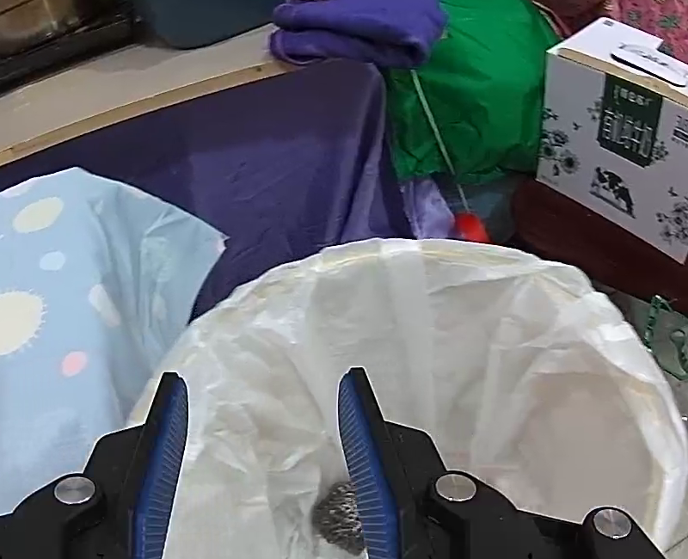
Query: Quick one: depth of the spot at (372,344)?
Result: The camera is 33.9 cm from the spot at (372,344).
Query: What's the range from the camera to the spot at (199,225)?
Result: 57.0 cm from the camera.
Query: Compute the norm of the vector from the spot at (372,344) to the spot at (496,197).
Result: About 54.9 cm.
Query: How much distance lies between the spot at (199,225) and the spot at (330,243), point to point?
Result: Looks like 26.2 cm.
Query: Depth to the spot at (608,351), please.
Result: Looks like 23.0 cm.
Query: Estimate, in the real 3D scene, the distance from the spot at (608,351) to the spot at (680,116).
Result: roughly 47.1 cm
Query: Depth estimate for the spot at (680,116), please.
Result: It's about 52.9 cm away.
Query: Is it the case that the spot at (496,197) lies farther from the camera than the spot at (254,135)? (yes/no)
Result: Yes
